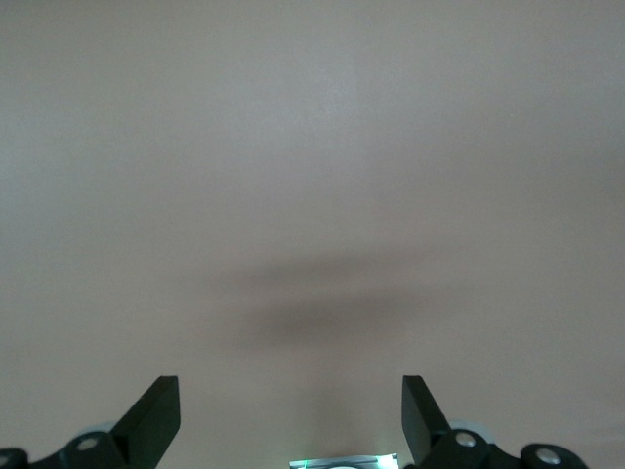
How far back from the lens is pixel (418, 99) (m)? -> Depth: 0.558 m.
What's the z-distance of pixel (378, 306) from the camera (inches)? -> It's about 24.3 in away.
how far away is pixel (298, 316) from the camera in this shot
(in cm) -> Roughly 62.4 cm from the viewpoint.
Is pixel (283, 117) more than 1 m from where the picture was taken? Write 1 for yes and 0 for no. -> 0
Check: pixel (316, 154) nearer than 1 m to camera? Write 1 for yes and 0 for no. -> 1
